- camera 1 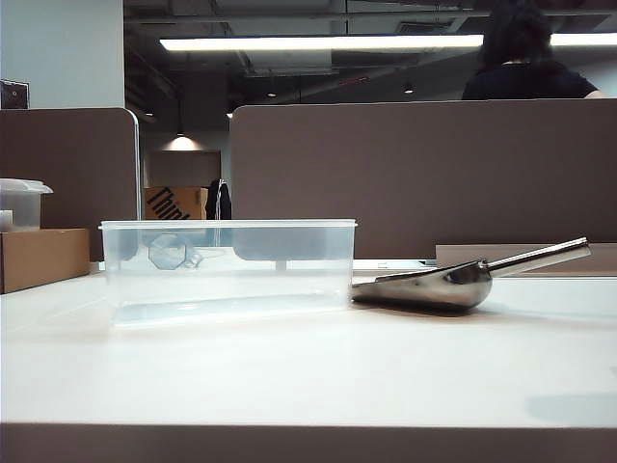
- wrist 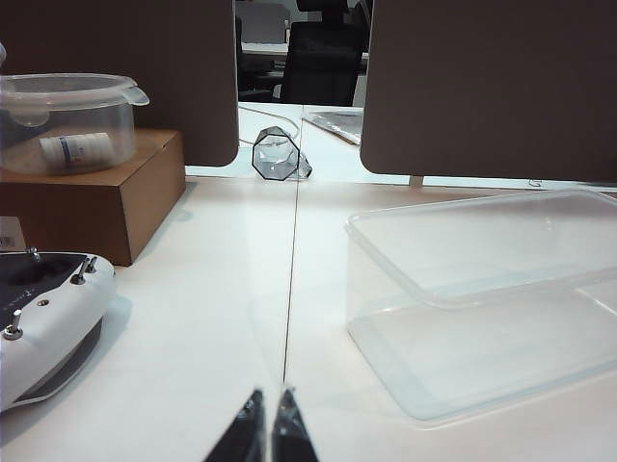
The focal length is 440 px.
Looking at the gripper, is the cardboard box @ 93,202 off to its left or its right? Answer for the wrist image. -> Pretty sure it's left.
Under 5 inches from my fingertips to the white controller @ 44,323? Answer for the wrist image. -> No
